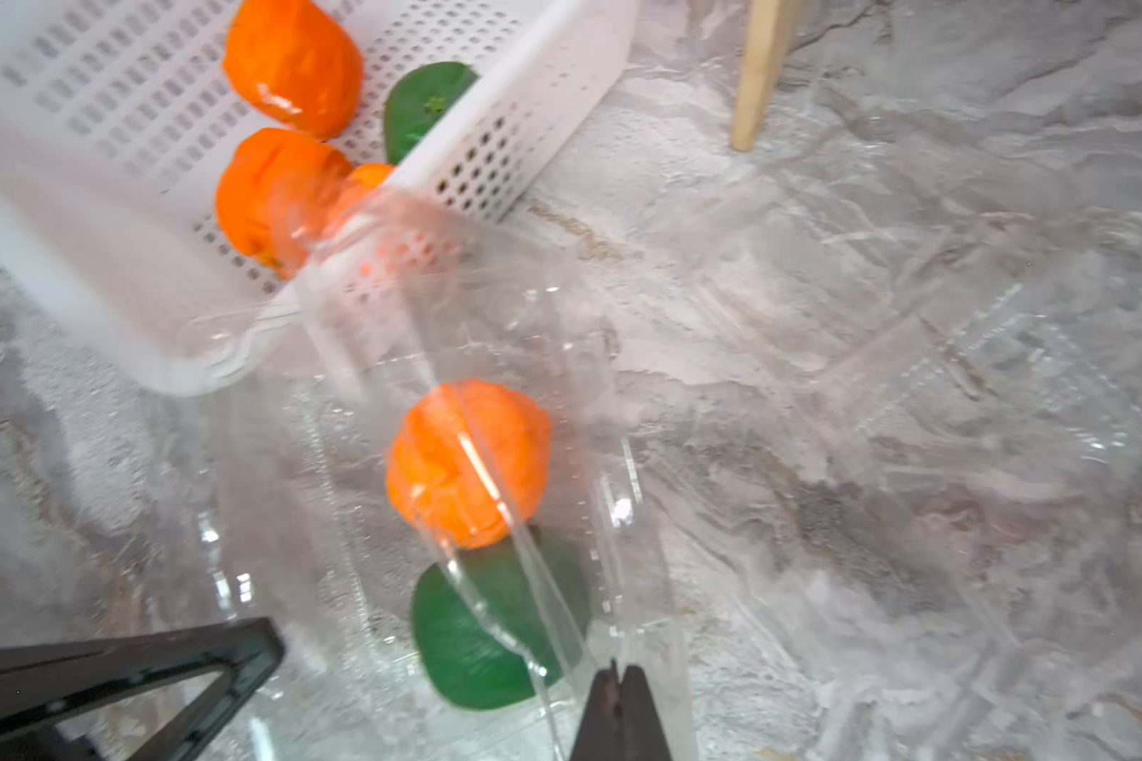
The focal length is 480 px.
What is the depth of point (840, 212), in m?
0.29
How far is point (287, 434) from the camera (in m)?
0.28
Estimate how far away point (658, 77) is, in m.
0.34
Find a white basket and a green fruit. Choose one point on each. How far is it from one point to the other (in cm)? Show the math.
White basket: pixel (89, 120), depth ~ 26.8 cm
Green fruit: pixel (433, 84), depth ~ 26.5 cm
Gap across the image ~ 19.3 cm
Depth gap = 26.8 - 26.5 = 0.3 cm
Straight-line distance = sqrt(gap across the image**2 + depth gap**2) = sqrt(19.3**2 + 0.3**2) = 19.3 cm
